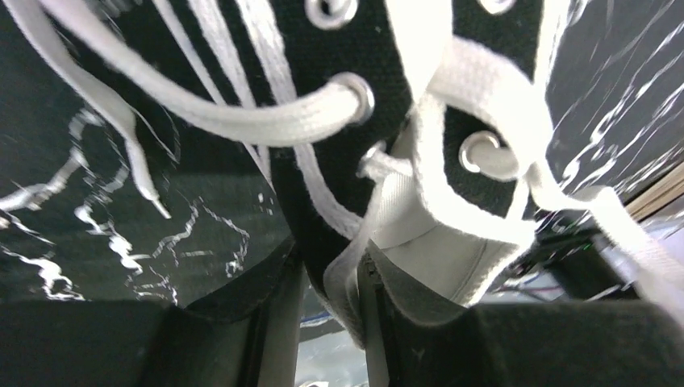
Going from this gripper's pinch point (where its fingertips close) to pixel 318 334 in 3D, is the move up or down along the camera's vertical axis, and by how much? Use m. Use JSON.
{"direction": "down", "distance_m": 0.127}

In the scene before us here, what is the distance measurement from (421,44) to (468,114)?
0.020 meters

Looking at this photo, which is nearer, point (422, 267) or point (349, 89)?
point (349, 89)

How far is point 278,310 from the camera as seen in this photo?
79mm

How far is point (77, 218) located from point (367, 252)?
124 mm

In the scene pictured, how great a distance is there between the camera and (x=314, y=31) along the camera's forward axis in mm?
69

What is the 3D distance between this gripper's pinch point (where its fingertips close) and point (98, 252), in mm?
113

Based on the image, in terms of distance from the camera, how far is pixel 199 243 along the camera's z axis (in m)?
0.186

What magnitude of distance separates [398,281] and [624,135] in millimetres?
267

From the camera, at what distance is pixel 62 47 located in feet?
0.322

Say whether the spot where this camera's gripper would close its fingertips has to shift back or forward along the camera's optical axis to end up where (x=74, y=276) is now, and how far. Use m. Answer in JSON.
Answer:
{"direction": "forward", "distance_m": 0.023}

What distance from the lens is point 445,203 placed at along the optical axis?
0.091 metres

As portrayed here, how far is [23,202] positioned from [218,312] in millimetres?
118

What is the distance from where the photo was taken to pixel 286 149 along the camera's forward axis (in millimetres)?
86

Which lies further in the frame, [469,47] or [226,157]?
[226,157]

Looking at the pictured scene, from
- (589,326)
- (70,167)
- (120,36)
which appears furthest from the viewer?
(70,167)

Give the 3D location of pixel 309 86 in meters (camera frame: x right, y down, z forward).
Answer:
(-0.006, -0.024, 0.075)

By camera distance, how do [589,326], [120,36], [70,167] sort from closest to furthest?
[589,326] < [120,36] < [70,167]

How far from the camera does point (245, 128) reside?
8.0 cm

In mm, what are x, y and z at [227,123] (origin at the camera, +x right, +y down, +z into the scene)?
(-25, -17, 81)

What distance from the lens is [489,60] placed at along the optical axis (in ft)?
0.237

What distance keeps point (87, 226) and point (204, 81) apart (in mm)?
90

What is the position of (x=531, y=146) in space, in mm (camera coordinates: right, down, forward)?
(44, -11, 78)

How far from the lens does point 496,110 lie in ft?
0.245

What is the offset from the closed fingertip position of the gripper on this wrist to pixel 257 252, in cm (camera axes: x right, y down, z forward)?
(-4.5, 1.6, 6.3)

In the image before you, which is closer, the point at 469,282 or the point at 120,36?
the point at 120,36
